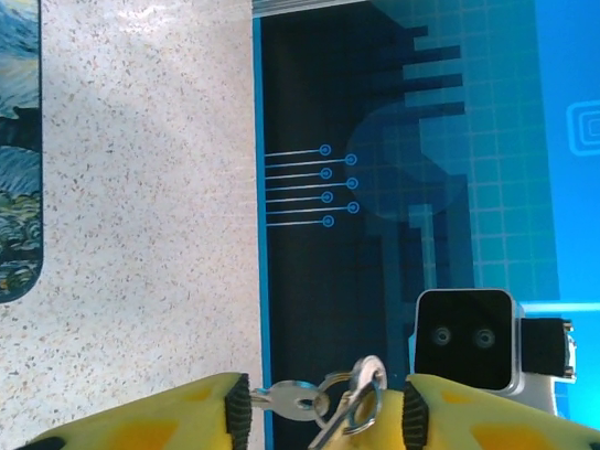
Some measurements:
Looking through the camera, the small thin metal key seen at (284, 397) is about 10.1cm away.
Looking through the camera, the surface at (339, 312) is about 63.1cm away.
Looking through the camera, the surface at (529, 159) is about 59.2cm away.
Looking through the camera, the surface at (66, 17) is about 27.3cm away.
